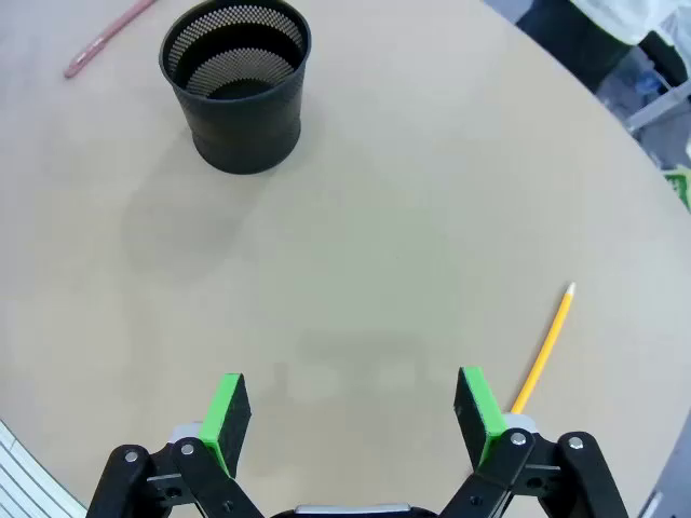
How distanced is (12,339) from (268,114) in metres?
0.261

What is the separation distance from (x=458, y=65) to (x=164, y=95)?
256 millimetres

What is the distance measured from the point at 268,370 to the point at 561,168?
304 mm

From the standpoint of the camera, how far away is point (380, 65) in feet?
0.991

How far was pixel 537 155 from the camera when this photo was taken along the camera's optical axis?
0.313 meters

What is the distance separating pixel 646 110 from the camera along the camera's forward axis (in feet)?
3.947

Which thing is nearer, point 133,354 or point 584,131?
point 133,354

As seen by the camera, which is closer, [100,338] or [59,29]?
[100,338]

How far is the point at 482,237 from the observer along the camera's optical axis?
0.292 meters

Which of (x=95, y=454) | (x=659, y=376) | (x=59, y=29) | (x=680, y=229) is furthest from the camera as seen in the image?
(x=680, y=229)

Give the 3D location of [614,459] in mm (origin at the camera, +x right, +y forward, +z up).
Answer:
(262, 286, -186)

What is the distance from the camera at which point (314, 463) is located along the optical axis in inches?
9.84

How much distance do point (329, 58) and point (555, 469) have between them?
1.047 ft

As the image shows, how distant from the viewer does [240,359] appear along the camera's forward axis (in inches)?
9.96

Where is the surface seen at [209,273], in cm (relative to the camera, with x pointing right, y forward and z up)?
(-9.3, 25.8, -0.3)

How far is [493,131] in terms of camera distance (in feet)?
1.015

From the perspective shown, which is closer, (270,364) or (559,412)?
(270,364)

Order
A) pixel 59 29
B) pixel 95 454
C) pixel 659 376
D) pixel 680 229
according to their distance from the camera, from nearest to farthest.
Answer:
pixel 95 454
pixel 59 29
pixel 659 376
pixel 680 229

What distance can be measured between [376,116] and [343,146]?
0.128 ft

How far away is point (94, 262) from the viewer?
245 millimetres

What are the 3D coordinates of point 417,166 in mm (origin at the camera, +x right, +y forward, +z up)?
(55, 293, 79)

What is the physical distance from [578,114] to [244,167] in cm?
32.8

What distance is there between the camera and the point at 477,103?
31.1 centimetres
